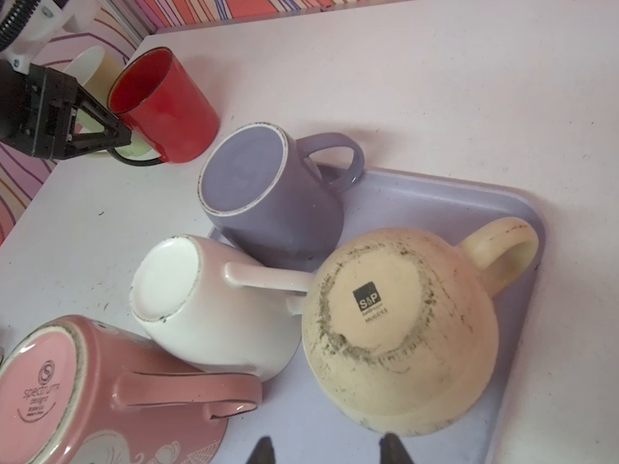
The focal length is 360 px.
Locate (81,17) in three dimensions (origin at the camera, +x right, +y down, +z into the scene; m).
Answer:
(-0.192, -0.169, 0.318)

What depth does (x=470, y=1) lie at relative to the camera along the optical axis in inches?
14.14

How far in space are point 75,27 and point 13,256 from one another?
1.171 feet

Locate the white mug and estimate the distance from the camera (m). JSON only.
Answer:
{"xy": [206, 308], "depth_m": 0.199}

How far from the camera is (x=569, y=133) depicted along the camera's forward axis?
0.253 m

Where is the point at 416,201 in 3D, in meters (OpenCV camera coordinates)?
(0.083, -0.022, 0.278)

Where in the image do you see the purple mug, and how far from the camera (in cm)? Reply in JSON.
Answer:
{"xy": [262, 192], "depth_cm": 22.9}

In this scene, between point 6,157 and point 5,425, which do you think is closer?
point 5,425

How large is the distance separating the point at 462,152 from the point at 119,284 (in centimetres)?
36.3

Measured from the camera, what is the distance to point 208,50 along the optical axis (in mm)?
551

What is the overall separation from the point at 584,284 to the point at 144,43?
2.405ft

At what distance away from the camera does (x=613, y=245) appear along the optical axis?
20.9 centimetres

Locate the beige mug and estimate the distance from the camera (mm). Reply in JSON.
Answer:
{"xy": [400, 330], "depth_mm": 149}

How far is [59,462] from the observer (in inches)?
6.63

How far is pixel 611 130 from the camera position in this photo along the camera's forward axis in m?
0.241

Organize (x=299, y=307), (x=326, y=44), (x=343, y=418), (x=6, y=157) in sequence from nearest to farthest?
(x=343, y=418) < (x=299, y=307) < (x=326, y=44) < (x=6, y=157)

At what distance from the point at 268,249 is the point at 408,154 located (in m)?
0.145

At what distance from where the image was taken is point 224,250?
0.219 meters

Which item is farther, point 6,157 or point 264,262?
point 6,157

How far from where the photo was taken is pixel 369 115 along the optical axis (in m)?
0.347

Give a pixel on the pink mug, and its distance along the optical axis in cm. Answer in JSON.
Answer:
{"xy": [80, 407], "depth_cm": 17.4}
